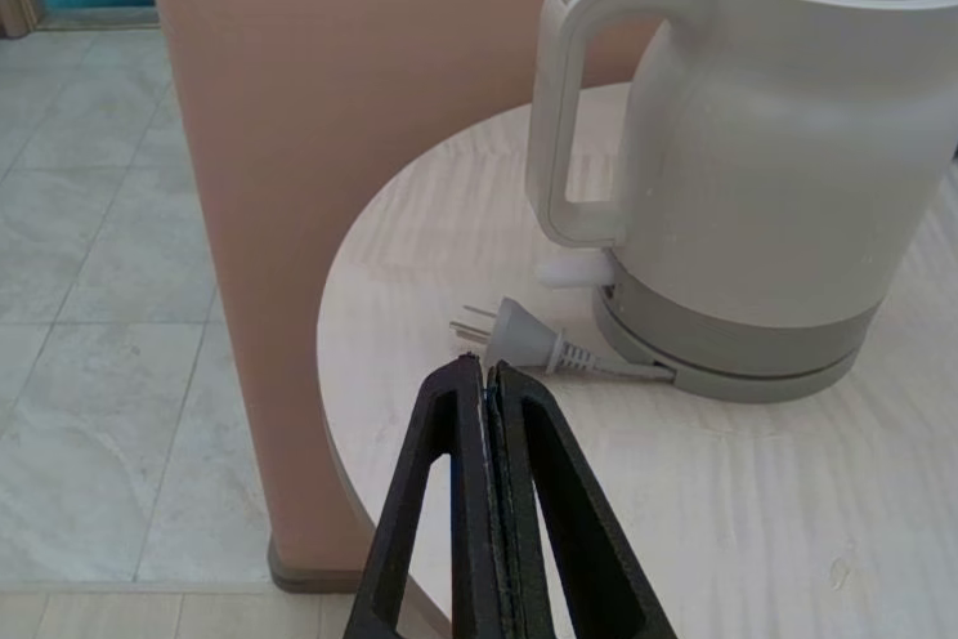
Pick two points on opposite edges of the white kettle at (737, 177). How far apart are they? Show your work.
Real size ~ 17.4 cm
Endpoints: (527, 177), (940, 177)
Size in the image = 940 - 527 = 413 px
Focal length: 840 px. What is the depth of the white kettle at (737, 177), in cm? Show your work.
Distance = focal length * real size / size in the image = 840 * 17.4 / 413 = 35.4 cm
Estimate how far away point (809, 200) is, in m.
0.347
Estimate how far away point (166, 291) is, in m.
1.701
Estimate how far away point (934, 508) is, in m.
0.374
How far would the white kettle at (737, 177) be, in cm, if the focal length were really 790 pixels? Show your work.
Distance = focal length * real size / size in the image = 790 * 17.4 / 413 = 33.3 cm
